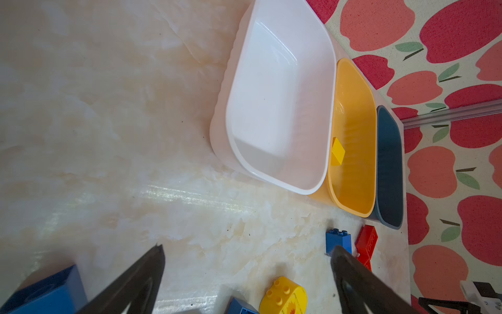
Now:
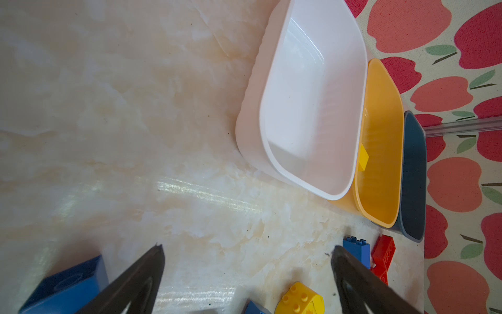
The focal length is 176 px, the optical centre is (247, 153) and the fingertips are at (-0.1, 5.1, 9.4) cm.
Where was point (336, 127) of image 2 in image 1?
[310, 125]
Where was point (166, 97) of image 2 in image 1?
[137, 106]
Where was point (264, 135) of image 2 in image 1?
[231, 137]
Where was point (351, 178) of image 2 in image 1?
[324, 172]
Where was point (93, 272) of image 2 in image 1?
[65, 282]
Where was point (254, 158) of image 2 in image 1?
[228, 160]
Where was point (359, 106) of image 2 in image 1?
[329, 104]
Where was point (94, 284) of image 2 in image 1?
[67, 293]
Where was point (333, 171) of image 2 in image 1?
[307, 167]
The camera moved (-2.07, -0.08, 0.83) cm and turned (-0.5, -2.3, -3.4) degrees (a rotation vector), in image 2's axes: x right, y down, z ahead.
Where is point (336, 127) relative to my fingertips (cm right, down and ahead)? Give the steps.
In image 1: (310, 125)
Lens distortion: small
With the camera's turn undone = (310, 125) rotated by (0.5, 2.3, 3.4) degrees = (320, 127)
Shift in x = 320 - 336 = -16 px
Pixels from centre = 320 - 247 = 73 px
Depth = (focal length * move right - pixels from centre * move ahead) / shift = (176 * (-2.07) - 73 * 0.83) / (-16) = (-364.32 - 60.59) / (-16) = -424.91 / (-16) = 26.6 cm
Right of the camera ~ 13.4 cm
Down from the camera ~ -3.7 cm
Offset = (right, down, depth) - fingertips = (13.4, -3.7, 26.6) - (-0.1, 5.1, 9.4) = (13.5, -8.8, 17.2) cm
Between the fingers? no
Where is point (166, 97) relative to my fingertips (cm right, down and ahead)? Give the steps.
In image 1: (137, 106)
Lens distortion: small
With the camera's turn undone = (137, 106) rotated by (0.5, 2.3, 3.4) degrees = (149, 99)
Shift in x = 149 - 166 = -17 px
Pixels from centre = 149 - 247 = -98 px
Depth = (focal length * move right - pixels from centre * move ahead) / shift = (176 * (-2.07) - (-98) * 0.83) / (-17) = (-364.32 - (-81.34)) / (-17) = -282.98 / (-17) = 16.6 cm
Right of the camera ~ -7.6 cm
Down from the camera ~ -5.0 cm
Offset = (right, down, depth) - fingertips = (-7.6, -5.0, 16.6) - (-0.1, 5.1, 9.4) = (-7.5, -10.1, 7.2) cm
Between the fingers? no
